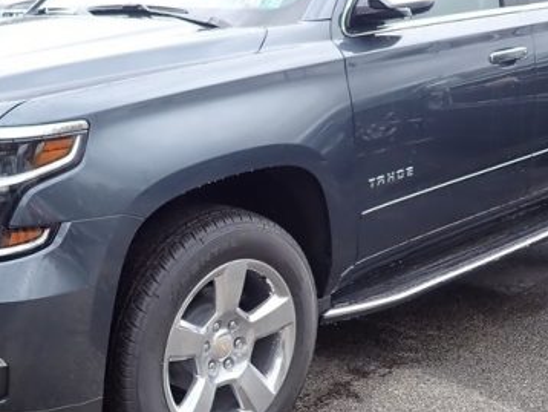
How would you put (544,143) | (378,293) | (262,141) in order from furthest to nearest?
(544,143)
(378,293)
(262,141)

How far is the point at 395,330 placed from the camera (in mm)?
4528

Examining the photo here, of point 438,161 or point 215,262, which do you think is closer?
point 215,262

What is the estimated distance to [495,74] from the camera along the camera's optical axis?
4.10 m

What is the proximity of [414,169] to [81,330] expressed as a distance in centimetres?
157

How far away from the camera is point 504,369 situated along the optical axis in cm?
410

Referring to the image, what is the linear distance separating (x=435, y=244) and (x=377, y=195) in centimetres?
61

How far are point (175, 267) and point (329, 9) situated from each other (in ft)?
3.89

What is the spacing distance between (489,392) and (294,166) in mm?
1306

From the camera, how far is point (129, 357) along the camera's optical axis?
9.11 feet

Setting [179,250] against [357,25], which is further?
[357,25]

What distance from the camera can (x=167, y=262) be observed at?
285 cm

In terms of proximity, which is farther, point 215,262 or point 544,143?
point 544,143

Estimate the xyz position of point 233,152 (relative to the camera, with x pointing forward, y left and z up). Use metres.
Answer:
(2.99, 0.13, 0.16)

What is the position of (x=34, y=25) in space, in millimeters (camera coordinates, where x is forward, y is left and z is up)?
(3762, 948, 717)

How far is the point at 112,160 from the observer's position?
2674 mm

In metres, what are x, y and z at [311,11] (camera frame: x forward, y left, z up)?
(3.46, -0.13, 0.69)

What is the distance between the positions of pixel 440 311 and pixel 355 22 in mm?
1789

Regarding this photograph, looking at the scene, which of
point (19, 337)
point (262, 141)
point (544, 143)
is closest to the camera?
point (19, 337)

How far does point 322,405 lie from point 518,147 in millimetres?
1437

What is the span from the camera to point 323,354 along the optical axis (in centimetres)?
422

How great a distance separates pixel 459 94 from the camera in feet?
12.8

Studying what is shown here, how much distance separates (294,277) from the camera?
128 inches
